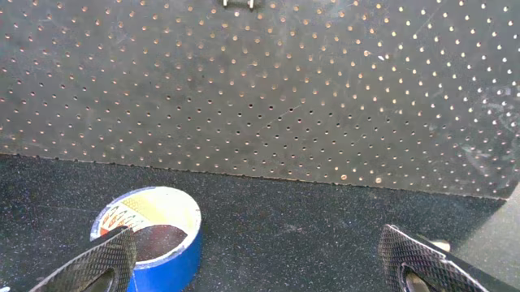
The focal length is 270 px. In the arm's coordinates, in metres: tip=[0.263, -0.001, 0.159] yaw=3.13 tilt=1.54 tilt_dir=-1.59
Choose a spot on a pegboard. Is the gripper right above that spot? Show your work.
Pegboard: pixel (354, 92)
Where the gripper would land: below the image
Offset right in the image ≈ 0.117 m
Offset up in the image ≈ 0.250 m
Image right, in the arm's axes = (cos(yaw), sin(yaw)) = (cos(3.13), sin(3.13)) = (-1.000, 0.012)
Image up, in the arm's axes = (-sin(yaw), cos(yaw)) = (-0.012, -1.000)
Move = offset right × image right + offset up × image up = 0.117 × (-1.000, 0.012) + 0.250 × (-0.012, -1.000) = (-0.120, -0.249) m
Target = tip + move = (0.263, -0.001) + (-0.120, -0.249) = (0.143, -0.250) m
Length of the move = √((-0.120)² + (-0.249)²) = 0.276 m
Lined up (within 0.02 m)? 0.276 ≥ 0.02, so no
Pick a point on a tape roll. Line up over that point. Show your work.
Tape roll: pixel (156, 207)
Where the gripper would land: below the image
Offset right in the image ≈ -0.094 m
Offset up in the image ≈ 0.135 m
Image right, in the arm's axes = (cos(yaw), sin(yaw)) = (cos(3.13), sin(3.13)) = (-1.000, 0.012)
Image up, in the arm's axes = (-sin(yaw), cos(yaw)) = (-0.012, -1.000)
Move = offset right × image right + offset up × image up = -0.094 × (-1.000, 0.012) + 0.135 × (-0.012, -1.000) = (0.092, -0.136) m
Target = tip + move = (0.263, -0.001) + (0.092, -0.136) = (0.355, -0.137) m
Length of the move = √(0.092² + (-0.136)²) = 0.164 m
Lined up before moving (within 0.02 m)? 0.164 ≥ 0.02, so no
